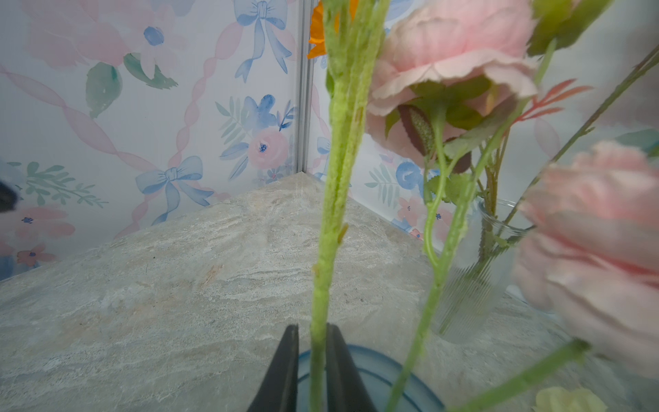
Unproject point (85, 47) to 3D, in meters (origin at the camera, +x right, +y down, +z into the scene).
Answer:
(-0.355, -0.234, 0.363)

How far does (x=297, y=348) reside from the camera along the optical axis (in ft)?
0.270

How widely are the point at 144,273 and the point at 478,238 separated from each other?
1.745 ft

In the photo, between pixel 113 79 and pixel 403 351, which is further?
pixel 113 79

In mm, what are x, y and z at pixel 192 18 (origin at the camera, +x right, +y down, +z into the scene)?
(-227, -336, 440)

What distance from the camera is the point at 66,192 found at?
427 millimetres

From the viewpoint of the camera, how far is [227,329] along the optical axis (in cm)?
34.3

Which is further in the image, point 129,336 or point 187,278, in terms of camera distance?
point 187,278

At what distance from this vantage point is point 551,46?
0.111 meters

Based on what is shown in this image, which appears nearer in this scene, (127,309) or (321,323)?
(321,323)

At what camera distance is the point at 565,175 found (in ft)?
0.230

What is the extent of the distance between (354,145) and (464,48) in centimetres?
5.4

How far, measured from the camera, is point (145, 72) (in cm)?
42.7

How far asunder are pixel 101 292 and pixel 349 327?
40.1 centimetres

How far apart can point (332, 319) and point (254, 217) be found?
0.953 ft

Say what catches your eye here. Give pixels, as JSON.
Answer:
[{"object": "fuzzy green poppy stem", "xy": [331, 214]}, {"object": "clear ribbed glass", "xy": [493, 250]}]

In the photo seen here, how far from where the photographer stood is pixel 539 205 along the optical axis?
7.4 centimetres

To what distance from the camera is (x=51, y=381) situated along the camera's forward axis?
10.92 inches
